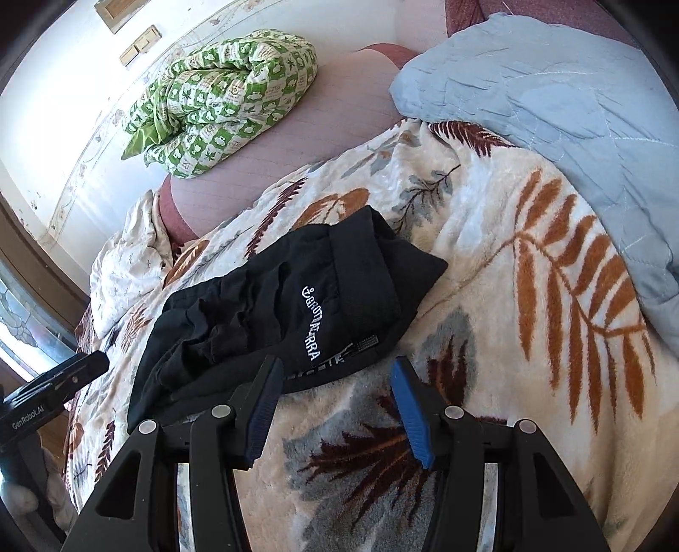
The distance separating the spot at [470, 318] and the pants at [276, 310] is roughly 15.0 cm.
Measured from the camera, the pants at [276, 310] sits behind the spot at [252, 499] by 8.5 cm.
The distance between the lens and the blanket at [488, 297] is 14.8 cm.
